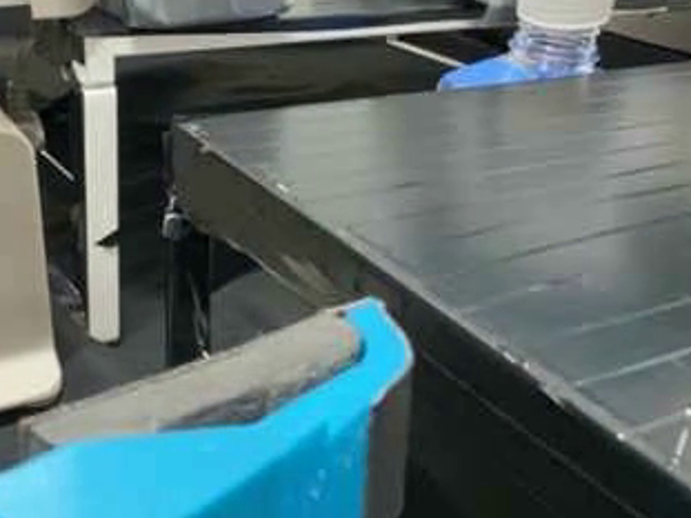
Give the 3D distance separating the white-capped bottle seen at x=556, y=27 and the spot at x=381, y=187.
The distance from the white-capped bottle seen at x=556, y=27 to the spot at x=381, y=187 is 181 millimetres.
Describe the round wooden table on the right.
It isn't round or wooden-looking; it's black with straight edges.
Distance of the white-capped bottle seen at x=556, y=27 from the lens?
The distance between the lens and the white-capped bottle seen at x=556, y=27 is 415 millimetres.
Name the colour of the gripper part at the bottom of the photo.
Bright blue.
Measure the tabletop seen at x=552, y=247 to the spot at x=7, y=254, straight line.
The straight-line distance between the tabletop seen at x=552, y=247 and the spot at x=7, y=254 is 252 millimetres.
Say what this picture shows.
A blue and grey gripper finger is beside a scuffed black table, with the top of a clear plastic container and some pale furniture behind it.
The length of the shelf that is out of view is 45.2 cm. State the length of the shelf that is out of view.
The shelf is 45.2 cm long.
